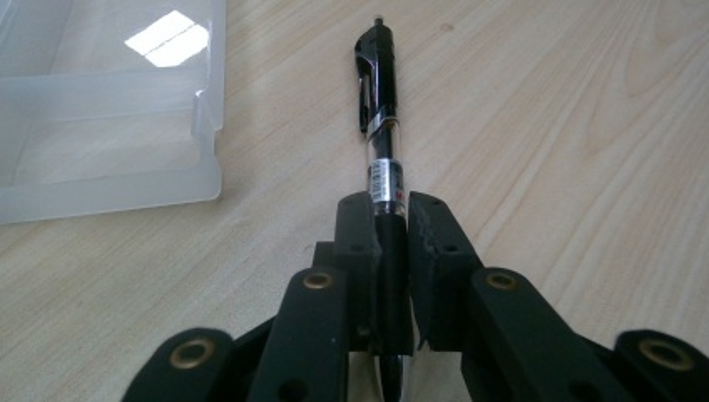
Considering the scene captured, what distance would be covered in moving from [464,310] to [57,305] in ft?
0.365

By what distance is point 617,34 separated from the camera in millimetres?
170

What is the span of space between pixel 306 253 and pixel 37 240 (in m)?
0.083

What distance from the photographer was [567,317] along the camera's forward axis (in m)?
0.107

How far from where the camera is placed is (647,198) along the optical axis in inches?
5.02

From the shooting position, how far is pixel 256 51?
15.4 cm

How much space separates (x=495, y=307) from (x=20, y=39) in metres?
0.205

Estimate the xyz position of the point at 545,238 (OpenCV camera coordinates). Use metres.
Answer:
(0.063, 0.012, 0.119)

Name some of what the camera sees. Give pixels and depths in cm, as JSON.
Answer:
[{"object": "black click pen", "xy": [380, 108], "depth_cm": 12.1}]

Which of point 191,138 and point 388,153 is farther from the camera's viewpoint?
point 191,138

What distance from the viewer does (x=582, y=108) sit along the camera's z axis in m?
0.147

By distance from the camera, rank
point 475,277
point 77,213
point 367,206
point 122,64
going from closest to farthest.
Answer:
point 475,277 < point 367,206 < point 77,213 < point 122,64

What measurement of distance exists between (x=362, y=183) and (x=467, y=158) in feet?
0.141

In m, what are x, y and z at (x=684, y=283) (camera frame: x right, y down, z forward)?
(0.104, 0.026, 0.113)

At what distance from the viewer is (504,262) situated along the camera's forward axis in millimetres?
114

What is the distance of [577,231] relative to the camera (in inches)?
4.74

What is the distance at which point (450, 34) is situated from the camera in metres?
0.165

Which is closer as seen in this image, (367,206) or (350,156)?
(367,206)
